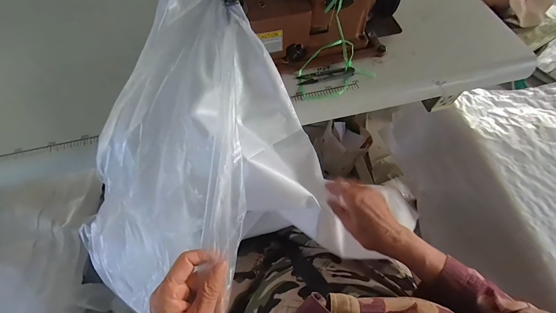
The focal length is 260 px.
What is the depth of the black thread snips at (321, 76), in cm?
45.5
